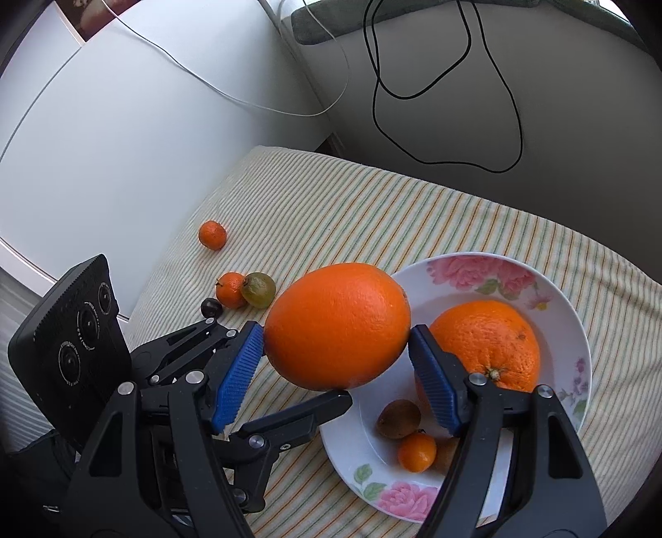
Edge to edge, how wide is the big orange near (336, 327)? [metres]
0.068 metres wide.
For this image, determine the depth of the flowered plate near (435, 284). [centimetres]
Depth: 16.2 centimetres.
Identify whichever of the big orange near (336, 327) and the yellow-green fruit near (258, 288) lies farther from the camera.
The farther one is the yellow-green fruit.
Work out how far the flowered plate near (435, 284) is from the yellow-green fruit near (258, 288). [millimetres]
roughly 152 millimetres
